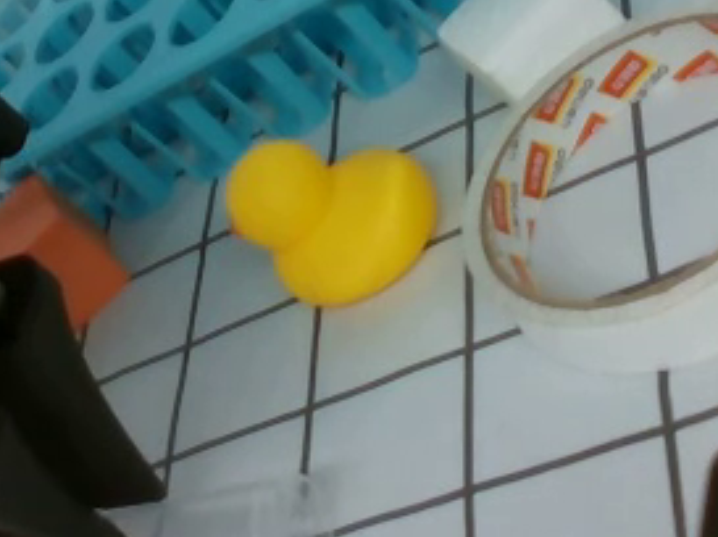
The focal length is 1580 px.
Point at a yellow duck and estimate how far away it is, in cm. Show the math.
Pixel: (345, 227)
Edges: (229, 215), (426, 234)
Apparent span = sqrt((426 - 229)^2 + (234 - 215)^2) = 198 px
True span ≈ 5.2 cm
Depth = focal length * true span / apparent span = 1580 * 5.2 / 198 = 41.5 cm
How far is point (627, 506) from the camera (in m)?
0.323
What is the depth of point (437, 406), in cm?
37.5
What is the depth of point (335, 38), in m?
0.459
